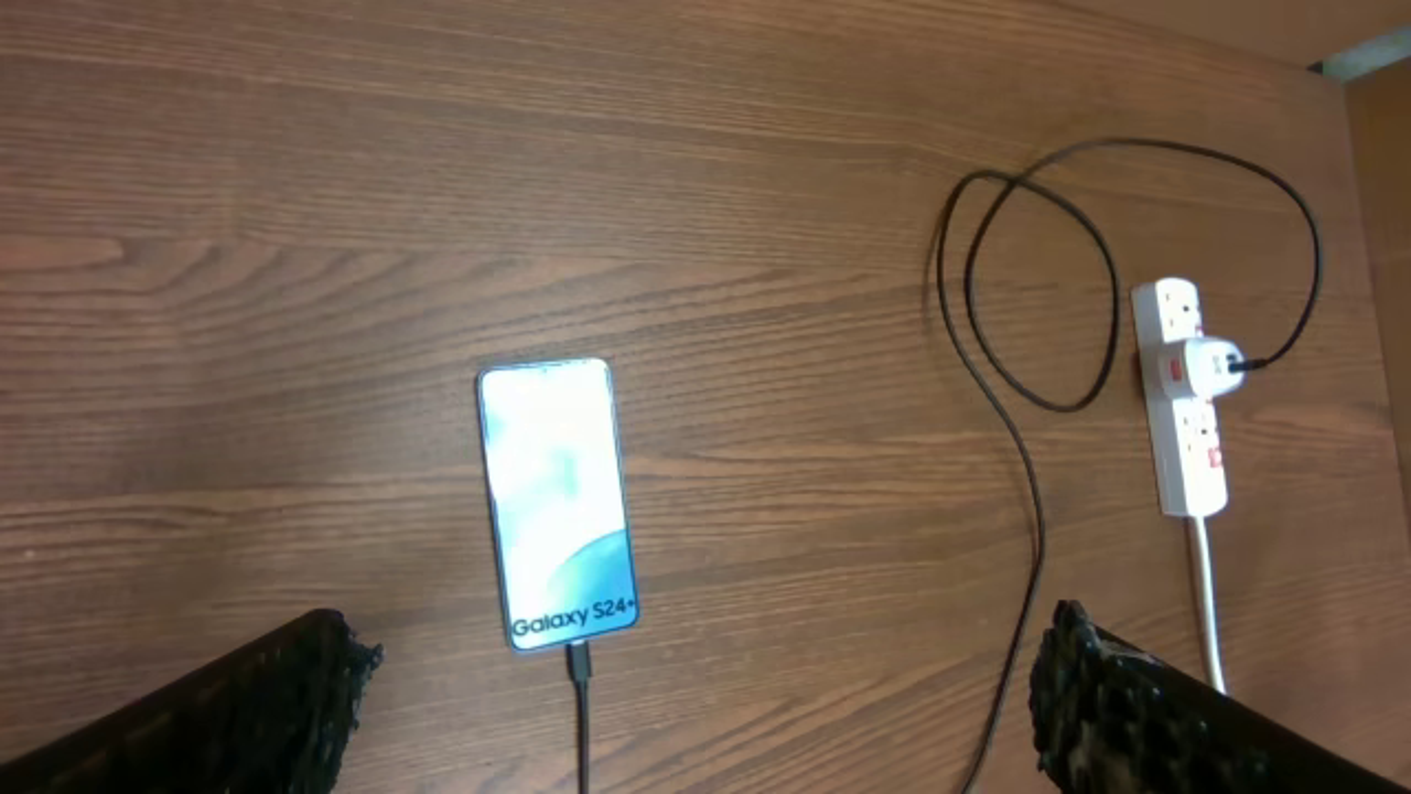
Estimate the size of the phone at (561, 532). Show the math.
Physical span: about 15.8 cm
Endpoints: (541, 362), (574, 640)
Span in the image = sqrt((574 - 541)^2 + (640 - 362)^2) = 280 px
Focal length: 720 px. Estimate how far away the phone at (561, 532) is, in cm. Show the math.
Depth = focal length * physical span / span in the image = 720 * 15.8 / 280 = 40.6 cm
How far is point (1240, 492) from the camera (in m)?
0.676
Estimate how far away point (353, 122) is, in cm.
39.0
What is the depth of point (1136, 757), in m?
0.078
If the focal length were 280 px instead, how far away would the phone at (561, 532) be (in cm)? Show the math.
Depth = focal length * physical span / span in the image = 280 * 15.8 / 280 = 15.8 cm
